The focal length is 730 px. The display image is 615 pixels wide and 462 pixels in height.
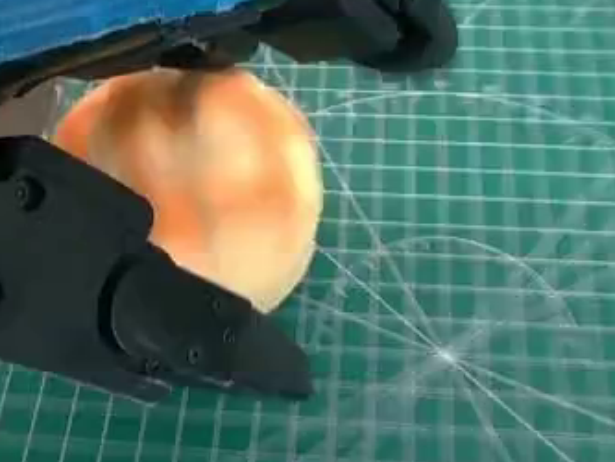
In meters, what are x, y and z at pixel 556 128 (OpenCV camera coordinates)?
(0.075, -0.031, 0.216)

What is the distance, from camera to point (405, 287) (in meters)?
0.20

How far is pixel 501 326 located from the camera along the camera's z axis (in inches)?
7.42

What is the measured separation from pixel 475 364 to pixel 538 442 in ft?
0.08

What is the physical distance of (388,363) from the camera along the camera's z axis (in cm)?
18.5

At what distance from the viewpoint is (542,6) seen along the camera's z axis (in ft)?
0.79

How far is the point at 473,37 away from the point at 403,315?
3.93 inches

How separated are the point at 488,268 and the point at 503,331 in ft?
0.06

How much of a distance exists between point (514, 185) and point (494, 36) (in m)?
0.06

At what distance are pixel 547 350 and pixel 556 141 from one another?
2.57 inches

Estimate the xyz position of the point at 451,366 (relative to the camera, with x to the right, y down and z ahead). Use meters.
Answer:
(0.036, 0.034, 0.184)

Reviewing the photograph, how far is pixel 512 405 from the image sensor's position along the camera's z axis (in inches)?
7.05

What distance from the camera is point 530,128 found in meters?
0.22

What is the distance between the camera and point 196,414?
0.18 meters

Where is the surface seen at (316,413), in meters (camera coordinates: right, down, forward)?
(0.002, 0.045, 0.180)

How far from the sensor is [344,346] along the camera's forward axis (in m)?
0.19

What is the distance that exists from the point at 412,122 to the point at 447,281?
0.05m

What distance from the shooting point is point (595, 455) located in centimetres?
17.3
